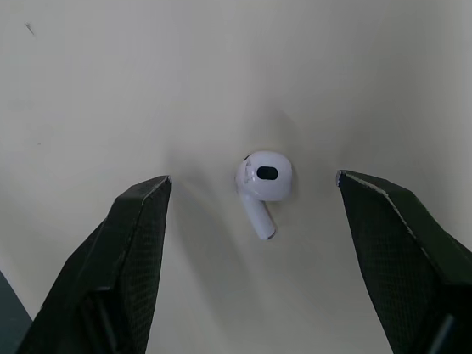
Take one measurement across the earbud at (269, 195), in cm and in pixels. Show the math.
Physical size ~ 1.5 cm
Opposite edges: (239, 195), (288, 195)
Apparent size = 288 - 239 = 49 px
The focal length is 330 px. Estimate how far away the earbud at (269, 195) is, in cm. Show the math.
Depth = focal length * physical size / apparent size = 330 * 1.5 / 49 = 10.1 cm
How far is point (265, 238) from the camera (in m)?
0.109
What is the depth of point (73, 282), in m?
0.060
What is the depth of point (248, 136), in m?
0.102
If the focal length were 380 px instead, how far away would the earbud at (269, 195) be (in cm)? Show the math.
Depth = focal length * physical size / apparent size = 380 * 1.5 / 49 = 11.6 cm
